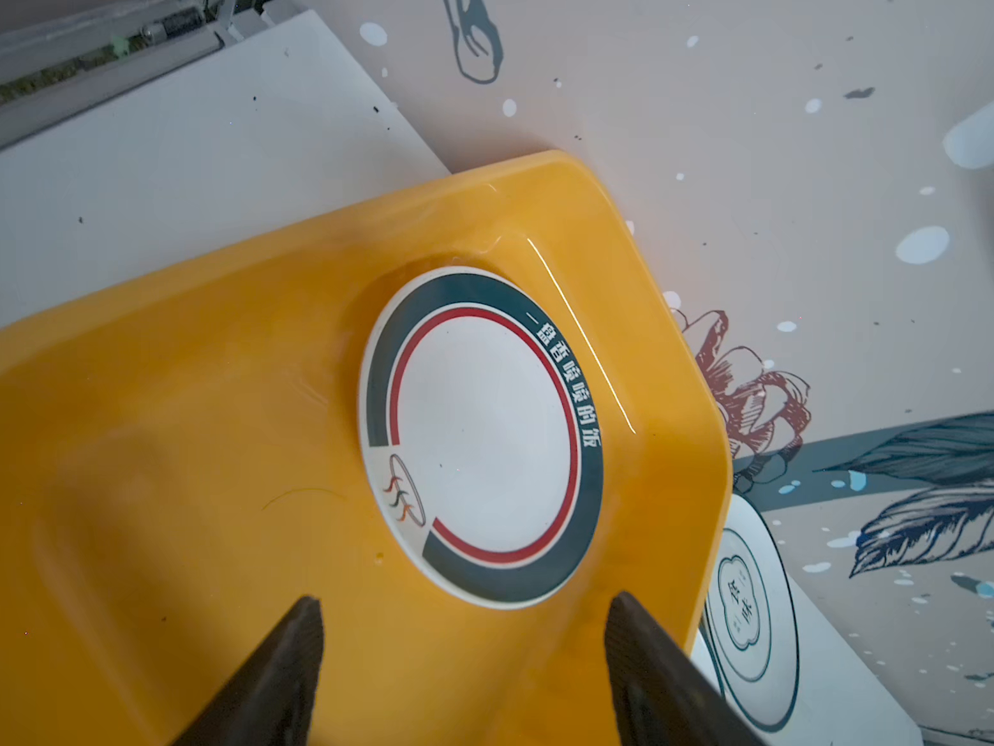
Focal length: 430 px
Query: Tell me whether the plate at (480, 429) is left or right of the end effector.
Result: Confirmed: right.
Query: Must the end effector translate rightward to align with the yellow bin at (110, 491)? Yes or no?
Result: no
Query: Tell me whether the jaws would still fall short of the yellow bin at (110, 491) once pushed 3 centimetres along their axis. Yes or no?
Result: yes
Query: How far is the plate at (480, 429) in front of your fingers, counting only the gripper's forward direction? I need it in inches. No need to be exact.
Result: Close to 6 inches.
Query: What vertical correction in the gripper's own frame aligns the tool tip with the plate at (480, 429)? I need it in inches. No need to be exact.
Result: It's 2 inches down in the gripper's frame.
